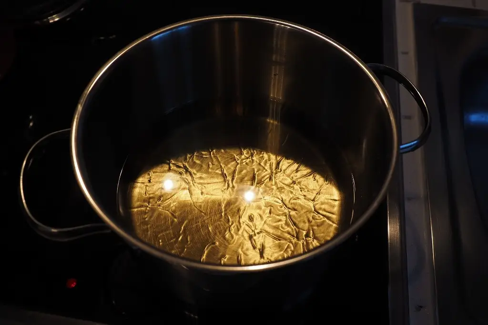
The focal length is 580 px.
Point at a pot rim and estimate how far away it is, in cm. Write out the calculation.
Location: (230, 268)
Endpoints: (72, 151), (394, 161)
Size in pixels = √((394 - 72)² + (161 - 151)²) = 322 px
Real size ≈ 21.9 cm
Depth = focal length × real size / size in pixels = 580 × 21.9 / 322 = 39.4 cm
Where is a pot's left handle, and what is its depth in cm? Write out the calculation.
Location: (28, 212)
Endpoints: (35, 142), (66, 241)
Size in pixels = √((66 - 35)² + (241 - 142)²) = 104 px
Real size ≈ 7.5 cm
Depth = focal length × real size / size in pixels = 580 × 7.5 / 104 = 41.8 cm
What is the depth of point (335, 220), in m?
0.504
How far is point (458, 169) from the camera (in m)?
0.519
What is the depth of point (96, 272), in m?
0.456
